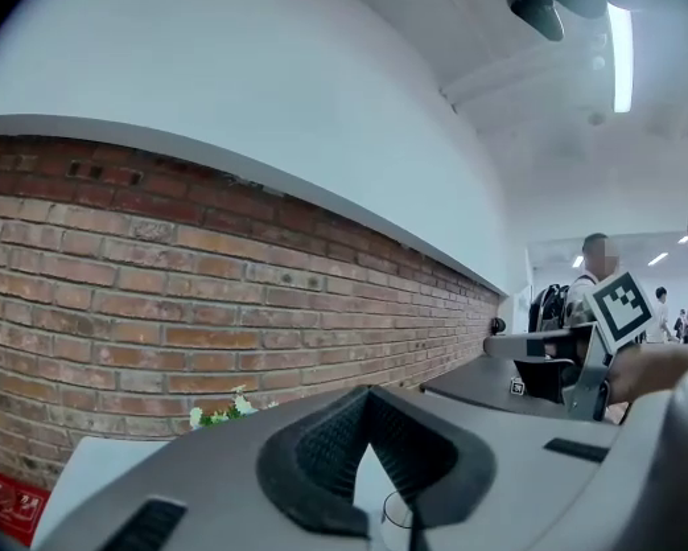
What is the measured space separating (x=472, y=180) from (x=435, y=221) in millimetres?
818

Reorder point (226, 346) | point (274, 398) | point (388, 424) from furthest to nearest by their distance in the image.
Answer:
point (274, 398) > point (226, 346) > point (388, 424)

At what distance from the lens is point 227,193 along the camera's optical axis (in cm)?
47.4

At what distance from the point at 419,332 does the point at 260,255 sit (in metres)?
0.796

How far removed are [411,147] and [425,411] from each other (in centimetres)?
95.2

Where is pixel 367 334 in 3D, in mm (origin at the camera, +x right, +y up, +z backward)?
(87, -223, -722)

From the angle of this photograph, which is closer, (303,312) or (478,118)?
(303,312)

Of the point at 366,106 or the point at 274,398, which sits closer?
the point at 274,398

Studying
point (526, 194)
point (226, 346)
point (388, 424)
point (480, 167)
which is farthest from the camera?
point (526, 194)

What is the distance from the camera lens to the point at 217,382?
0.420 meters

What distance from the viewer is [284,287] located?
0.554 meters

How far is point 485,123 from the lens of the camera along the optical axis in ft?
4.829

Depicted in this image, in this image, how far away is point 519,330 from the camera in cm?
188.4

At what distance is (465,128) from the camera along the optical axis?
133.8 centimetres

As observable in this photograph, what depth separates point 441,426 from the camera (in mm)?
58

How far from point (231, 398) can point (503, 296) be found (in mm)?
2643

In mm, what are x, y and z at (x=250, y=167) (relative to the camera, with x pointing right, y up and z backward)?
(-216, 249, -414)

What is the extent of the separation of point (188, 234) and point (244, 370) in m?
0.366

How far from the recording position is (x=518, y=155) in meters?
1.714

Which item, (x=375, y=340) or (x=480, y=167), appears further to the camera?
(x=480, y=167)

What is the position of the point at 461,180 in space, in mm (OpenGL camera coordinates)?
(729, 618, -1083)

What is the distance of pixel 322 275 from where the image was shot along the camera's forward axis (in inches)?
24.75

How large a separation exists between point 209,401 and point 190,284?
0.953ft
